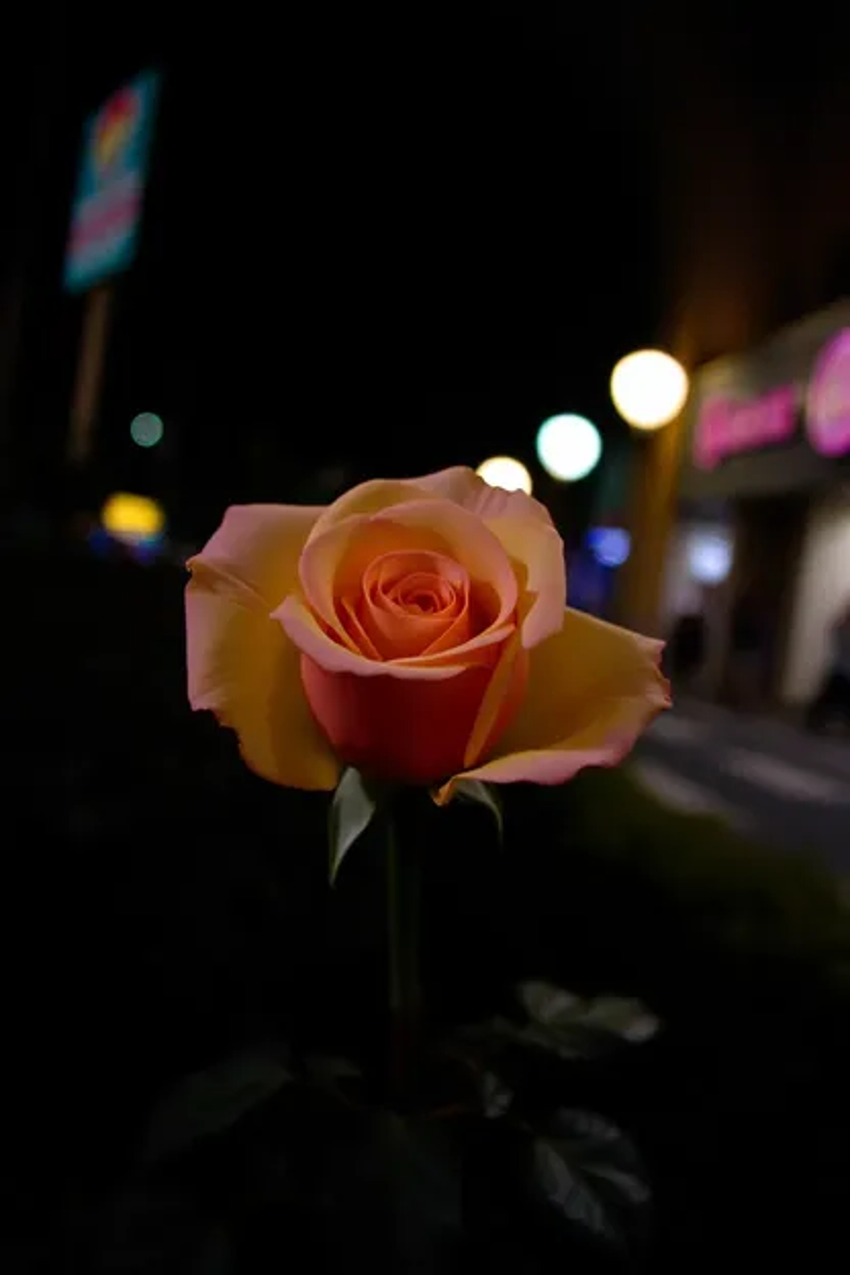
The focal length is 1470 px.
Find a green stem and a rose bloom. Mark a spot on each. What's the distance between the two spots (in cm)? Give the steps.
Green stem: at (401, 959), depth ≈ 31.8 cm
Rose bloom: at (411, 640), depth ≈ 29.9 cm
Difference across the image ≈ 6.9 cm
Depth difference = 31.8 − 29.9 = 1.9 cm
Total distance = √(difference across the image² + depth difference²) = √(6.9² + 1.9²) = 7.2 cm
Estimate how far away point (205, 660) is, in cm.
29.8
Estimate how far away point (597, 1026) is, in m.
0.362
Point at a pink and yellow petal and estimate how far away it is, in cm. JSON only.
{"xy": [254, 644], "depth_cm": 30.4}
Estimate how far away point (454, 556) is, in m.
0.313
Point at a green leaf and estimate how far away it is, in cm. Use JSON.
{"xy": [211, 1102], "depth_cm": 33.1}
